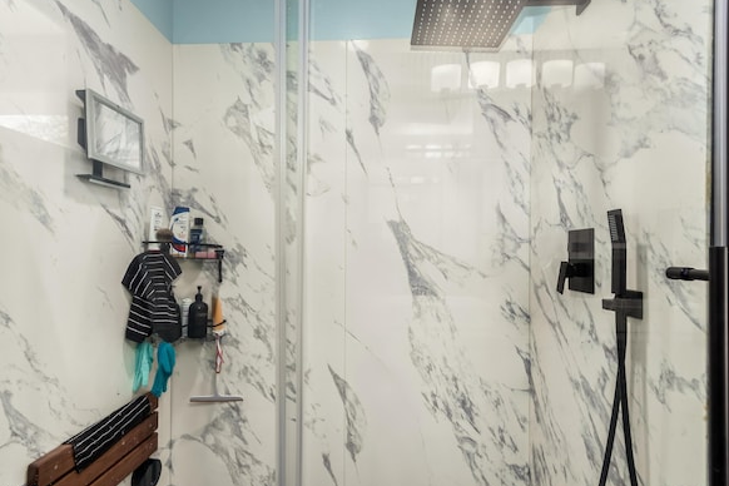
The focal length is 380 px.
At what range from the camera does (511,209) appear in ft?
3.61

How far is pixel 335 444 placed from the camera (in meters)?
1.16

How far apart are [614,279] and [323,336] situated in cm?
77

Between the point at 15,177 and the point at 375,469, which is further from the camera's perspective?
the point at 375,469

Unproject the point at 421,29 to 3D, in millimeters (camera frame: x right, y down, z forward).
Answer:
(162, -613, 1104)

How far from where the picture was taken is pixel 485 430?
1.12m

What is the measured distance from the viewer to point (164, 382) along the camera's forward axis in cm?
102

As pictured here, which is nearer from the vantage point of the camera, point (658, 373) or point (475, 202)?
point (658, 373)

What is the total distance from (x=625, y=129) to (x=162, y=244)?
3.73 ft

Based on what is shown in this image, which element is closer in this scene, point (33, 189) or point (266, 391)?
point (33, 189)

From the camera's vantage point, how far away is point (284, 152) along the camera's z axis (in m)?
1.05

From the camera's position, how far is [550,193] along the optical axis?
106 centimetres

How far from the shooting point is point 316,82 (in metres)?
1.14

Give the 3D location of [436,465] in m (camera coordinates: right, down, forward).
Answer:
(0.21, 0.66, 1.12)

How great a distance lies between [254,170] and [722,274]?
3.27 ft

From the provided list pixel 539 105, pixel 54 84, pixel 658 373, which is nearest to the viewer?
pixel 658 373

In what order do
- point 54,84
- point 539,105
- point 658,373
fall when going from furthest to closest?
point 539,105, point 54,84, point 658,373

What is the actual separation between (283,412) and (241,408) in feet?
0.43

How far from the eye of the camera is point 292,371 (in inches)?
43.3

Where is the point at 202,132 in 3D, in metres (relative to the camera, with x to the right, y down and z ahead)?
(-0.44, -0.30, 1.02)

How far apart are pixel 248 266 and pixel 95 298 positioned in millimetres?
407

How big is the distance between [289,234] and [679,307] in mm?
879

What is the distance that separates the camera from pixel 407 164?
1.13 metres
